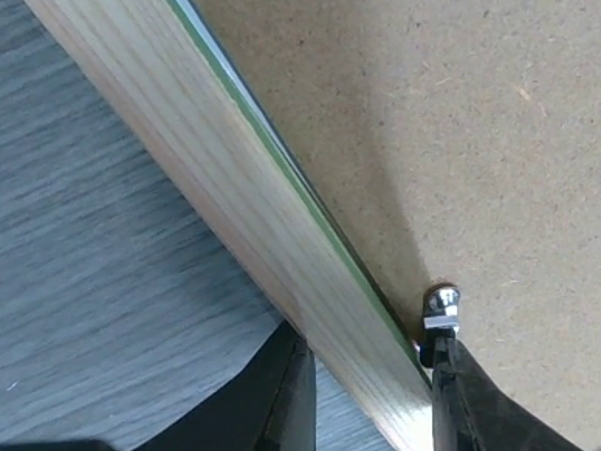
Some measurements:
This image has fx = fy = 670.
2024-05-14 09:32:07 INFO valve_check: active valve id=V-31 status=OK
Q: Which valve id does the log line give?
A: The log line gives the valve id as V-31.
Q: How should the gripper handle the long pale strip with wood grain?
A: Grip it squarely across its narrow width and move it slowly, so that it doesn't twist or knock the parts beside it.
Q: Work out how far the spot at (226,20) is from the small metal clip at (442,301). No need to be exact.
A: 7 cm
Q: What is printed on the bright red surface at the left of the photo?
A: That surface is blue-grey, with no visible print.
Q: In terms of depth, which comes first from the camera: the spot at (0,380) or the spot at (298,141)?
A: The spot at (298,141)
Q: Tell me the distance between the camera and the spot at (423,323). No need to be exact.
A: 14 cm
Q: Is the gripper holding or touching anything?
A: Its jaws are on either side of the pale wooden strip, and the right one is right by the small shiny metal piece.
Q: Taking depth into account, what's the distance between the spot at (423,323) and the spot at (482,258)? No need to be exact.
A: 2 cm
